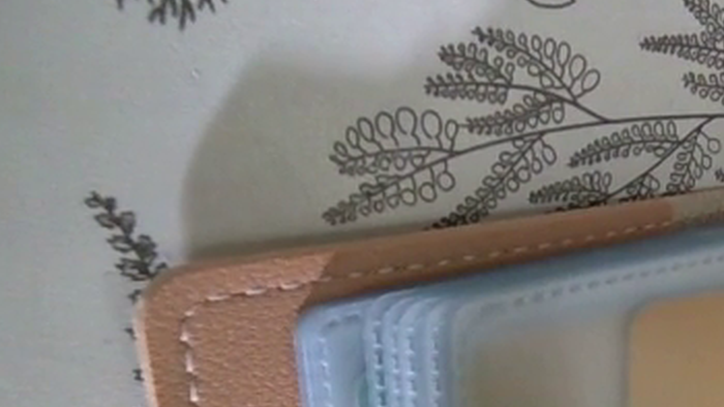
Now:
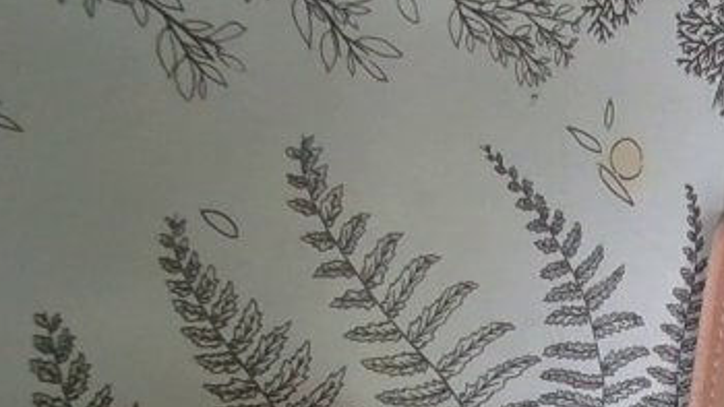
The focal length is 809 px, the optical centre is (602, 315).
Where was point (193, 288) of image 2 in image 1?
out of view
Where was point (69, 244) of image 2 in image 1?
out of view
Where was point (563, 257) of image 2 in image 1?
out of view
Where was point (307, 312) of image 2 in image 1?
out of view
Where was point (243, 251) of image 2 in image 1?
out of view
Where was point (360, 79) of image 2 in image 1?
out of view
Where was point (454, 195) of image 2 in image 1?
out of view
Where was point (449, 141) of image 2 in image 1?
out of view
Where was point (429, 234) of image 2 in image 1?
out of view
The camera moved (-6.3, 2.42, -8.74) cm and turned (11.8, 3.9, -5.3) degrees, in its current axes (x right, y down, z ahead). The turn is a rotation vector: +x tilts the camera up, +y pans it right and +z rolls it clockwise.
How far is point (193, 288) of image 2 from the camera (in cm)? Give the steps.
In image 1: out of view, so can't triangulate
Depth by eye ≈ 10.4 cm
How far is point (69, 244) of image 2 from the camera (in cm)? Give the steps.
In image 1: out of view, so can't triangulate
Depth by eye ≈ 9.5 cm
